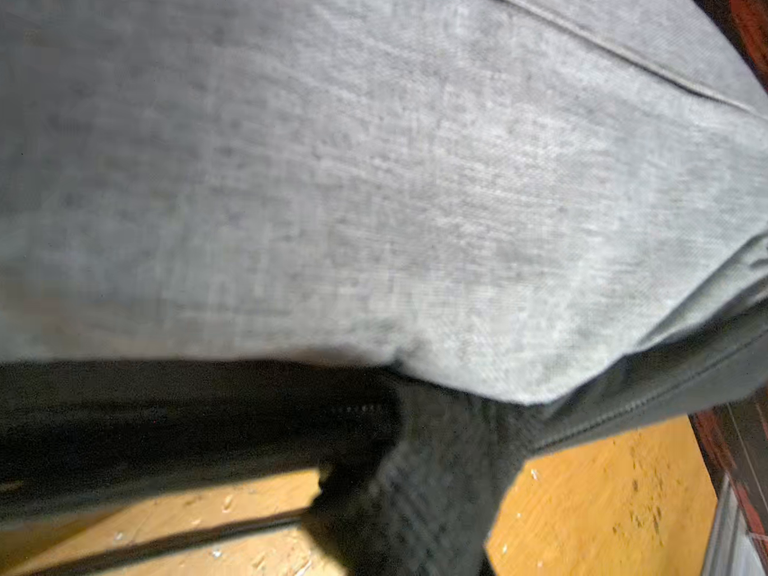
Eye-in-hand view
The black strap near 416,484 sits 5.6 cm from the camera.
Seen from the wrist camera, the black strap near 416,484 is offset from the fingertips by 0.2 cm right.
